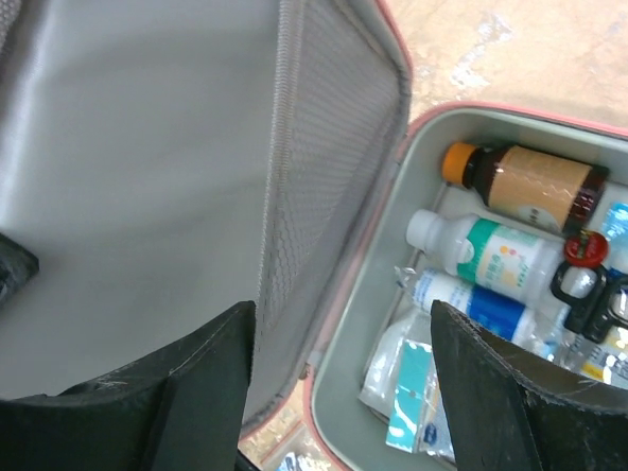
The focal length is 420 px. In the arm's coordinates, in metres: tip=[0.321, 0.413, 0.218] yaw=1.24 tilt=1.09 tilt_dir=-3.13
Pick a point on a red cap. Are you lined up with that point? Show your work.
Red cap: pixel (586, 249)
Going straight down, the gripper lands at: (479, 309)
Gap right in the image ≈ 0.069 m
Gap up in the image ≈ 0.037 m
Image right, in the arm's axes = (cos(yaw), sin(yaw)) = (cos(1.24), sin(1.24)) = (0.325, 0.946)
Image up, in the arm's axes = (-sin(yaw), cos(yaw)) = (-0.946, 0.325)
Move = gap right * image right + gap up * image up = 0.069 * (0.325, 0.946) + 0.037 * (-0.946, 0.325) = (-0.013, 0.077) m
Target = tip + move = (0.321, 0.413) + (-0.013, 0.077) = (0.308, 0.490) m
Length of the move = sqrt((-0.013)^2 + 0.077^2) = 0.078 m
Lined up (within 0.02 m)? 0.078 >= 0.02, so no
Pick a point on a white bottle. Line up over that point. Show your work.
White bottle: pixel (507, 260)
Going straight down, the gripper lands at: (479, 309)
Gap right in the image ≈ 0.027 m
Gap up in the image ≈ 0.030 m
Image right, in the arm's axes = (cos(yaw), sin(yaw)) = (cos(1.24), sin(1.24)) = (0.325, 0.946)
Image up, in the arm's axes = (-sin(yaw), cos(yaw)) = (-0.946, 0.325)
Move = gap right * image right + gap up * image up = 0.027 * (0.325, 0.946) + 0.030 * (-0.946, 0.325) = (-0.020, 0.035) m
Target = tip + move = (0.321, 0.413) + (-0.020, 0.035) = (0.301, 0.448) m
Length of the move = sqrt((-0.020)^2 + 0.035^2) = 0.040 m
Already lined up (within 0.02 m)? 0.040 >= 0.02, so no
